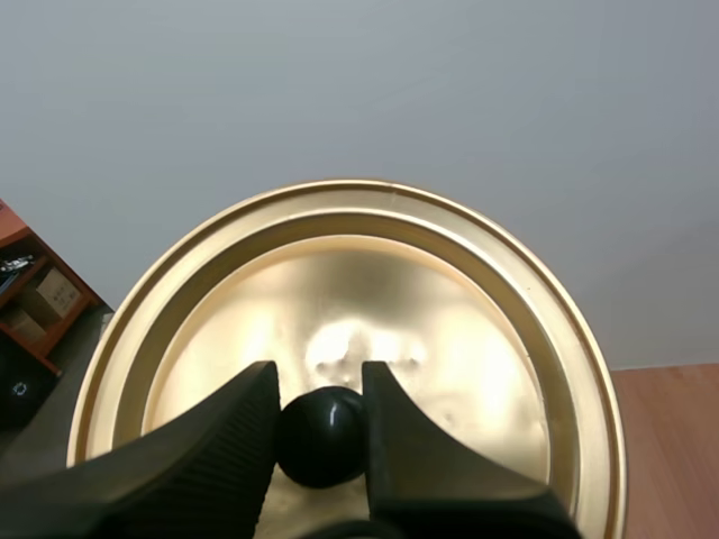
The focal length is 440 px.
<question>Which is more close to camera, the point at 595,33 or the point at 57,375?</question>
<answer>the point at 595,33</answer>
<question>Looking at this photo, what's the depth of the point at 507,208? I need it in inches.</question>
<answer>16.1 inches</answer>
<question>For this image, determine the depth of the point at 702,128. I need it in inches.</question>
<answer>13.7 inches</answer>
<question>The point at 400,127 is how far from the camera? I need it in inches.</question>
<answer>14.3 inches</answer>
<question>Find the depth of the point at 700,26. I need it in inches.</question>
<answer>11.8 inches</answer>
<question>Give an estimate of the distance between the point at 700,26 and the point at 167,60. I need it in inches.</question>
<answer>15.3 inches</answer>
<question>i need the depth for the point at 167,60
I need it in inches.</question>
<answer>13.3 inches</answer>
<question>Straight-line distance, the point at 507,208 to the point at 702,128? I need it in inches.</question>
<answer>6.4 inches</answer>
